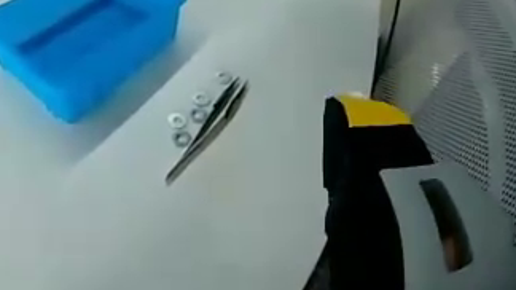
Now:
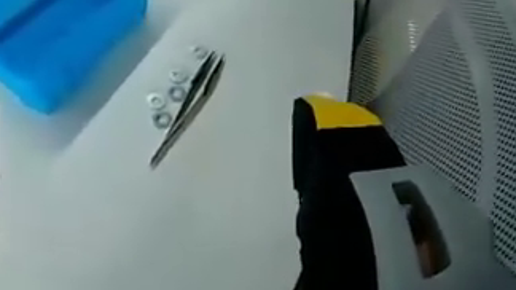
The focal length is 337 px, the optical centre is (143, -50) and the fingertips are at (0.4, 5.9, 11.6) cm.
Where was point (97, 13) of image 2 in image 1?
[129, 32]
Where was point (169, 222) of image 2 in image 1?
[180, 236]
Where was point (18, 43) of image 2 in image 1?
[49, 54]
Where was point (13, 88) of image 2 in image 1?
[40, 96]
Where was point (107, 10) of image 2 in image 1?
[139, 30]
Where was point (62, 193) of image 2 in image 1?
[78, 200]
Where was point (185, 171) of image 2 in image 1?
[203, 188]
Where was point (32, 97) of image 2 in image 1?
[58, 106]
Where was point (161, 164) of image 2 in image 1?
[177, 181]
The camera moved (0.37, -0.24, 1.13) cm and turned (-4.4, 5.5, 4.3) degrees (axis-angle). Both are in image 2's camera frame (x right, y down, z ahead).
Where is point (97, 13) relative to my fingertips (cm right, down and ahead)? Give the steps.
Same point in image 1: (129, 32)
Lens distortion: small
With the camera's turn undone = (129, 32) rotated by (4.4, -5.5, -4.3) degrees = (102, 8)
Disparity in x = 102 - 97 = 5 px, too small to triangulate
Depth by eye ≈ 25.5 cm
Right of the camera = (x - centre x) · depth / focal length = (97 - 143) · 25.5 / 337 = -3.5 cm
Down from the camera = (y - centre y) · depth / focal length = (13 - (-50)) · 25.5 / 337 = 4.8 cm
Offset = (right, down, depth) - fingertips = (-3.5, 4.8, 25.5) - (0.4, 5.9, 11.6) = (-3.9, -1.1, 13.9) cm
Is that point where the fingertips would close? no
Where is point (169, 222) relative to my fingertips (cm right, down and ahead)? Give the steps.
Same point in image 1: (180, 236)
Lens distortion: too large to triangulate
Depth by eye ≈ 16.0 cm
Right of the camera ≈ 1.6 cm
Down from the camera ≈ 17.0 cm
Offset = (right, down, depth) - fingertips = (1.6, 17.0, 16.0) - (0.4, 5.9, 11.6) = (1.2, 11.1, 4.4) cm
Is that point where the fingertips would close? no
